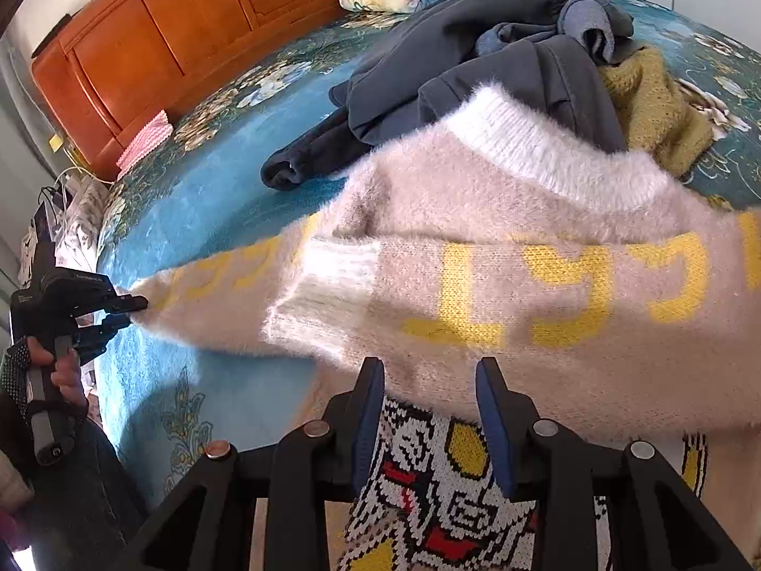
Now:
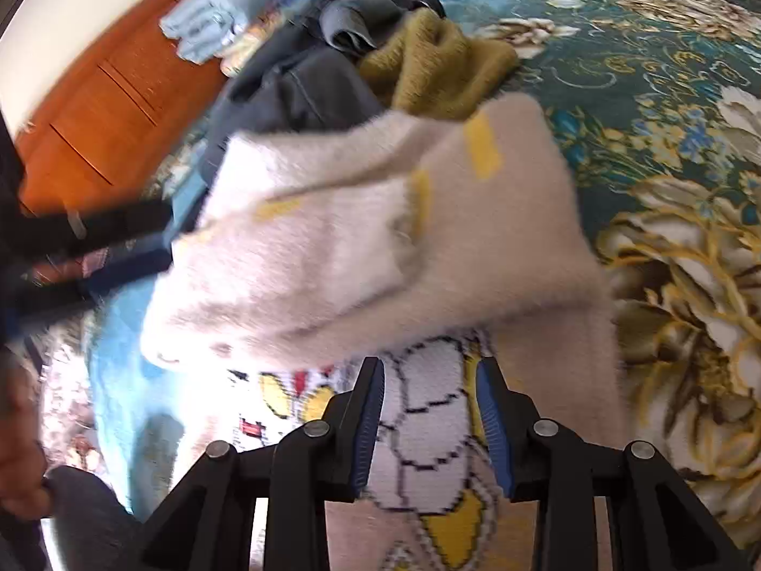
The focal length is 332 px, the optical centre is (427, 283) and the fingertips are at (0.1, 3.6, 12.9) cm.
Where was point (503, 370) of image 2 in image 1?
[707, 467]
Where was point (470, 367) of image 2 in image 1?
[690, 458]
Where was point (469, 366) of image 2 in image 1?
[689, 457]
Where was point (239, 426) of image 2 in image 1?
[380, 466]
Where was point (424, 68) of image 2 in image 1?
[666, 117]
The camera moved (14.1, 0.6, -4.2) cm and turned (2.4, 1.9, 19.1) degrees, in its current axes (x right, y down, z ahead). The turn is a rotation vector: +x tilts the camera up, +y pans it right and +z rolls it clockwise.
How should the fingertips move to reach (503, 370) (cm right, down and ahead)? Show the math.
Match in image 1: (707, 467)
Lens distortion: too large to triangulate
Depth ≈ 15.4 cm
Right of the camera ≈ 3.7 cm
Down from the camera ≈ 4.3 cm
From the fingertips = (right, down, depth) - fingertips = (3.7, 4.3, 15.4) - (0.1, 3.6, 12.9) = (3.6, 0.7, 2.5) cm
Between the fingers? no
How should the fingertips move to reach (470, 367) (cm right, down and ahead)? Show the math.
Match in image 1: (690, 458)
Lens distortion: too large to triangulate
Depth ≈ 16.1 cm
Right of the camera = (x - centre x) · depth / focal length = (470 - 427) · 16.1 / 332 = 2.1 cm
Down from the camera = (y - centre y) · depth / focal length = (367 - 283) · 16.1 / 332 = 4.1 cm
From the fingertips = (right, down, depth) - fingertips = (2.1, 4.1, 16.1) - (0.1, 3.6, 12.9) = (2.0, 0.5, 3.2) cm
Between the fingers? no
